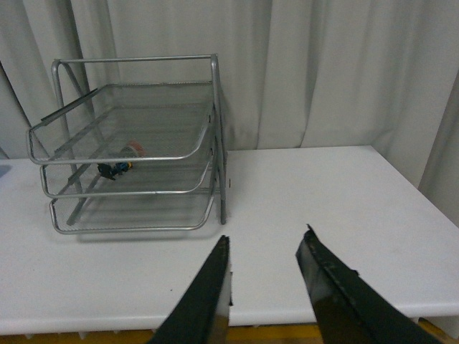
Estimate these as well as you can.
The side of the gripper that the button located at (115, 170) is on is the left.
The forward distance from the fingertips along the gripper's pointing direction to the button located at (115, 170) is 33.3 cm.
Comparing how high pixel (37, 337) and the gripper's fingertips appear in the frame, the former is lower.
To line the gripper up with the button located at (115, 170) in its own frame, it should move 19.6 cm left and 15.7 cm down.
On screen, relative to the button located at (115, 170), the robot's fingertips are lower.
